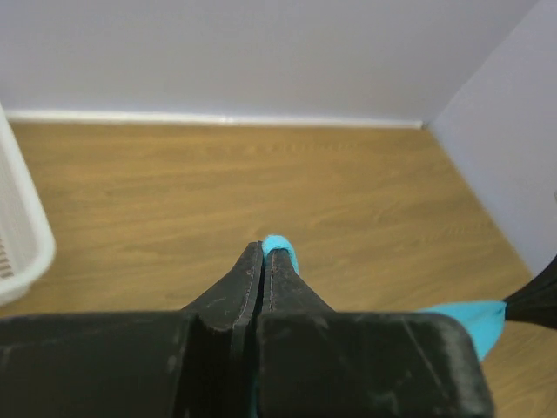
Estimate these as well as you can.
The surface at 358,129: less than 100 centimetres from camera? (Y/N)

Y

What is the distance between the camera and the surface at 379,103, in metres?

~0.760 metres

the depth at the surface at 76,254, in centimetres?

~41.3 centimetres

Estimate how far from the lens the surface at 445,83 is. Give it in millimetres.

~773 millimetres

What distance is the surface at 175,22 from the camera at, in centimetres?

~46.8 centimetres

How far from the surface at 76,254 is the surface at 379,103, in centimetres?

~65.5 centimetres

